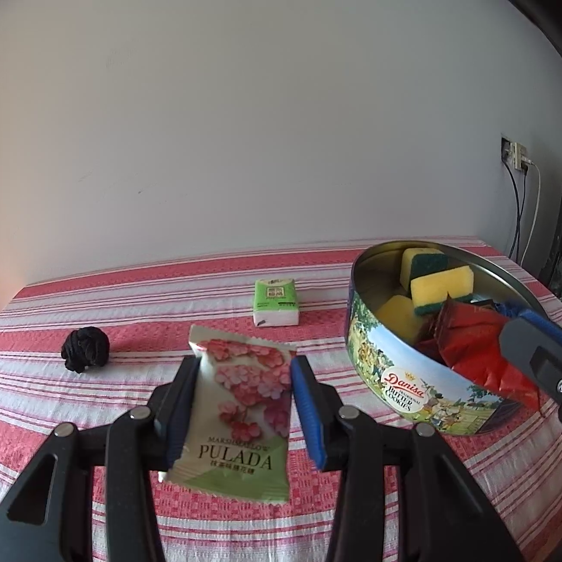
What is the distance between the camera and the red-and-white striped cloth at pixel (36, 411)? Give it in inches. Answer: ~7.6 inches
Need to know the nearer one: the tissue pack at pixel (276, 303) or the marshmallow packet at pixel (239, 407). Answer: the marshmallow packet
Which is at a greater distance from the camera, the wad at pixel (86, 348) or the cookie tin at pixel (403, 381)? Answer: the wad
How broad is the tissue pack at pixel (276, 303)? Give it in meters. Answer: ~0.048 meters
